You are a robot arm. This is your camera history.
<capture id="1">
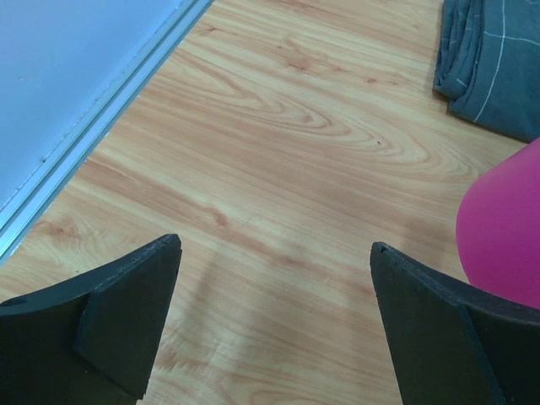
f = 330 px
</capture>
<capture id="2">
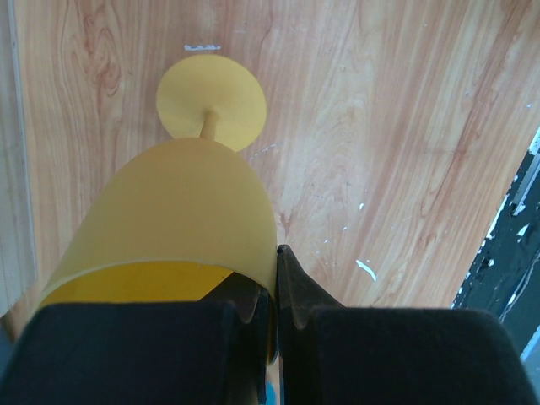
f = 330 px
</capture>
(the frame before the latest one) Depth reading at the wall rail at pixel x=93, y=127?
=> 299 millimeters
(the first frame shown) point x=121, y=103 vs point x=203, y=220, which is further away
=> point x=121, y=103
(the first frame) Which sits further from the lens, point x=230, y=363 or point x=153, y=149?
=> point x=153, y=149
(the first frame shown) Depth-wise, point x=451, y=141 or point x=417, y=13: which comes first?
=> point x=451, y=141
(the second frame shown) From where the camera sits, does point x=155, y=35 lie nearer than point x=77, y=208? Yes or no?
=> yes
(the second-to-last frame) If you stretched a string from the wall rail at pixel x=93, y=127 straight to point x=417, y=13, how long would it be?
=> 349 millimeters
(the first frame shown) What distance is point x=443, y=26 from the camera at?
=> 332 millimeters
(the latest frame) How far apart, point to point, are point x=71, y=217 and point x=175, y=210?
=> 235 millimeters
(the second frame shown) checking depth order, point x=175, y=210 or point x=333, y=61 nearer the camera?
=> point x=175, y=210
